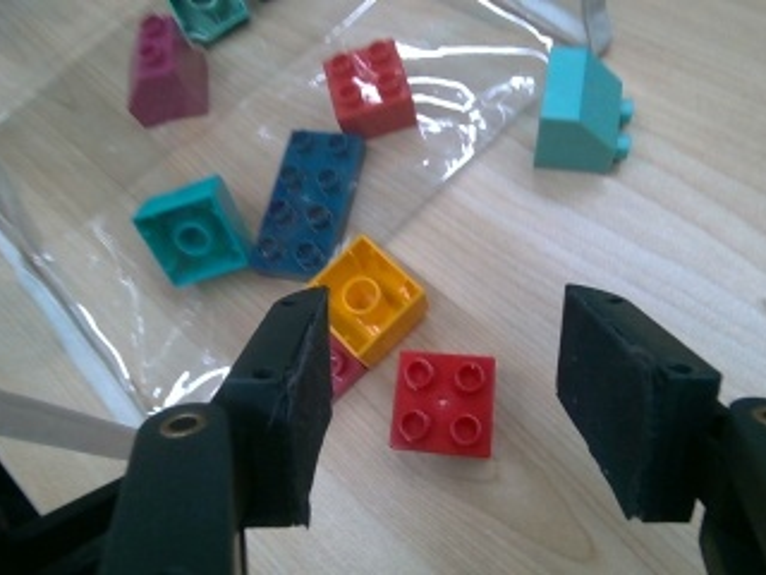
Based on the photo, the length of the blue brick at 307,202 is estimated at 6 cm.
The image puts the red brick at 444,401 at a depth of 16 cm.
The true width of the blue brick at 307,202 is 3 cm.
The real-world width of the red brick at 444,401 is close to 3 cm.
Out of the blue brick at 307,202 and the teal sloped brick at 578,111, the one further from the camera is the blue brick.
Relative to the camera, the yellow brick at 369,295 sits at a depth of 18 cm.
